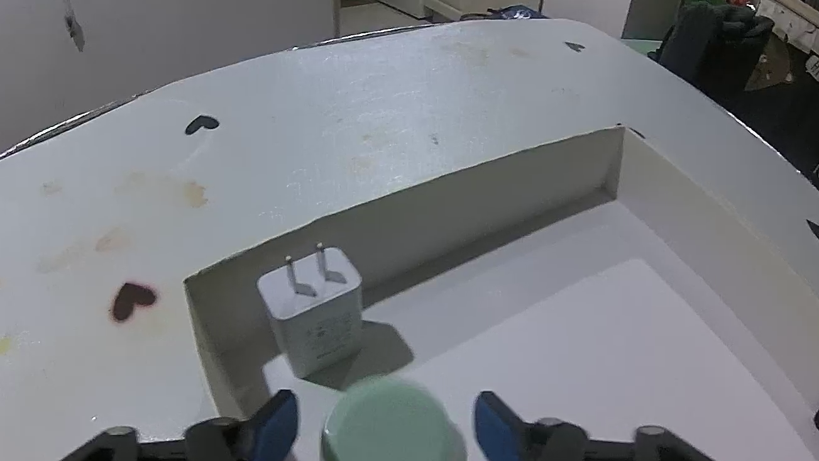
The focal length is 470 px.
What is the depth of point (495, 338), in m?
0.215
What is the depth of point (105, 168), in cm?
29.9
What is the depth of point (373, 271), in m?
0.221
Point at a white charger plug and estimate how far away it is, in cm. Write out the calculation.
Pixel: (312, 299)
Endpoints: (271, 328), (361, 286)
Size in pixels = √((361 − 271)² + (328 − 286)²) = 99 px
True size ≈ 3.7 cm
Depth = focal length × true size ÷ size in pixels = 470 × 3.7 ÷ 99 = 17.6 cm
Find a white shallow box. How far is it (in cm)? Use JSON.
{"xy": [574, 279], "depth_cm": 23.9}
